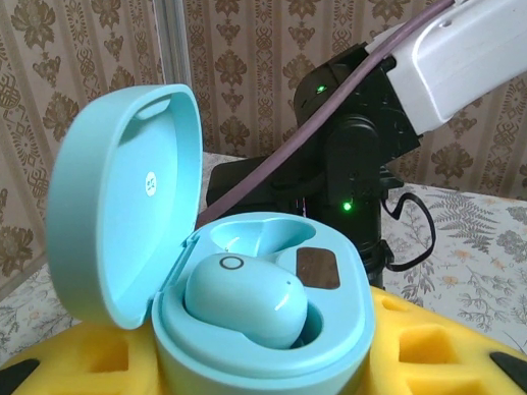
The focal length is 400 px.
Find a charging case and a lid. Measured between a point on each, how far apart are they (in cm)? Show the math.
Charging case: at (125, 249), depth ≈ 8.2 cm
Lid: at (125, 183), depth ≈ 8.3 cm
Offset across the image ≈ 1.4 cm
Depth offset = 8.3 - 8.2 = 0.1 cm
Total distance = √(offset across the image² + depth offset²) = √(1.4² + 0.1²) = 1.4 cm
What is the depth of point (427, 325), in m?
0.076
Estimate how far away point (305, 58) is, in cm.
71.4
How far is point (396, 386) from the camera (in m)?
0.061
